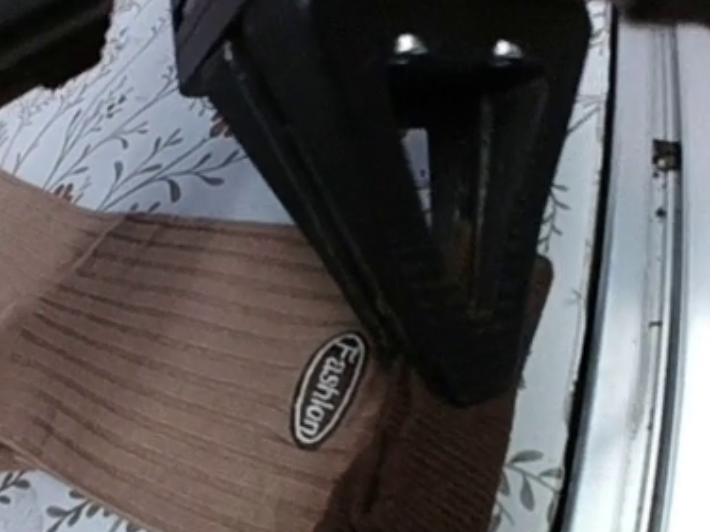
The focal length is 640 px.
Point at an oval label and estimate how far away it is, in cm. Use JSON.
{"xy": [327, 383], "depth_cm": 13.4}
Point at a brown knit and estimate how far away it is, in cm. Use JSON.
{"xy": [131, 355], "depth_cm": 14.7}
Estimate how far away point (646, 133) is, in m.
0.16
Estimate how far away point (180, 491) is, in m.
0.13
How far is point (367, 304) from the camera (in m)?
0.12
